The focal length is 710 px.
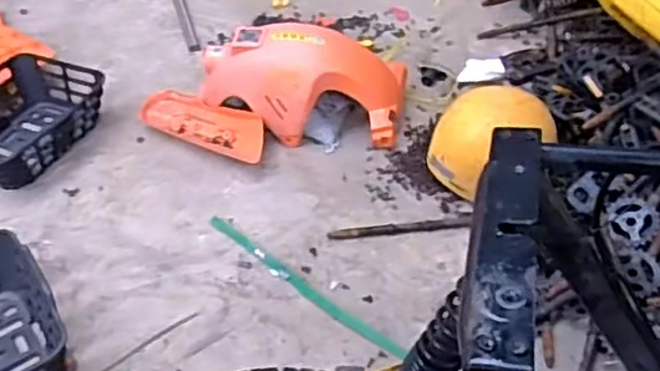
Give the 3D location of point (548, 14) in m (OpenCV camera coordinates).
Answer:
(0.584, -0.457, 1.892)

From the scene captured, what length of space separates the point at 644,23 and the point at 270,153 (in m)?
0.764

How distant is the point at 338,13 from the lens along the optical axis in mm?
2019

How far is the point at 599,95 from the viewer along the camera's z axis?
1365 mm

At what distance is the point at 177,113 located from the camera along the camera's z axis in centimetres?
165.9

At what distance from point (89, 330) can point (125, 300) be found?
79mm

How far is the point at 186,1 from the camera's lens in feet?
6.994

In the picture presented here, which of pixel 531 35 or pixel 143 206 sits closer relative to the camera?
pixel 143 206

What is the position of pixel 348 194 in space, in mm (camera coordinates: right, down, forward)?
(37, 19, 1442)

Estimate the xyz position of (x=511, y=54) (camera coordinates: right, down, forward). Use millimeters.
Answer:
(452, -328, 1770)

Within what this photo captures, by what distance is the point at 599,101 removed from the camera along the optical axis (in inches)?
54.40

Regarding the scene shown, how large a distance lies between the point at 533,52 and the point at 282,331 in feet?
3.274

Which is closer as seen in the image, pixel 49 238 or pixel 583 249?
pixel 583 249

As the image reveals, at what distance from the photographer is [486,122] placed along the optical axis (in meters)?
1.336

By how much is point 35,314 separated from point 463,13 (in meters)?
1.338

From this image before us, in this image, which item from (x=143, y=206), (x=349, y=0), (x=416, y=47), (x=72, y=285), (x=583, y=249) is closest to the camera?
(x=583, y=249)

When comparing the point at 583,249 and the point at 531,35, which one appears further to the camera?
the point at 531,35

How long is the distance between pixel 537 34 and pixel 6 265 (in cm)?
136.8

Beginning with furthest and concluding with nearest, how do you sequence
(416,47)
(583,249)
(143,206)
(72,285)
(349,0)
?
(349,0), (416,47), (143,206), (72,285), (583,249)

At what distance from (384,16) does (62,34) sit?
919 millimetres

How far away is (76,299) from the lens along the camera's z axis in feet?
4.230

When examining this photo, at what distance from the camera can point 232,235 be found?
137.3cm

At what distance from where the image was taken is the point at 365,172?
4.876 feet
